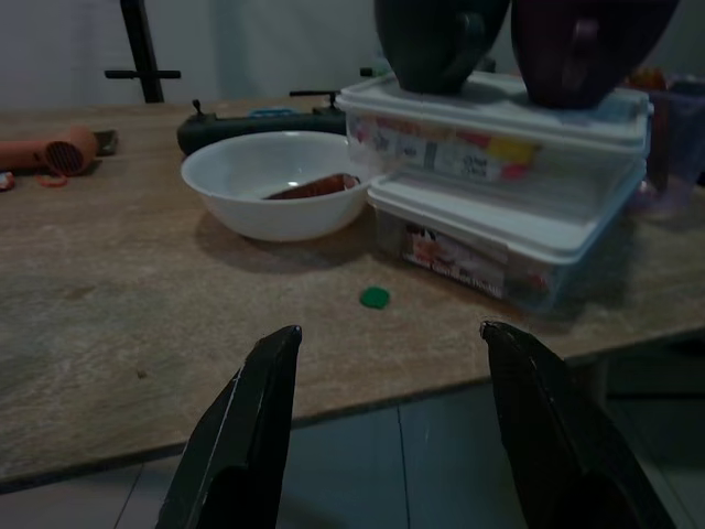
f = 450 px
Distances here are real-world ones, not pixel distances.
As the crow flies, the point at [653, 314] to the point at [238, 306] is 0.264 m.
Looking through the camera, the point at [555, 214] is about 0.284 m away.
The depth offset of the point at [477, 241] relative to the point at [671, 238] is -0.095 m.
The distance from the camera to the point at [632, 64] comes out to 0.285 m.
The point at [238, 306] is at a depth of 0.284 m.
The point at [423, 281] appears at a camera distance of 0.311 m.
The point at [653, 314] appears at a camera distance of 0.285 m.
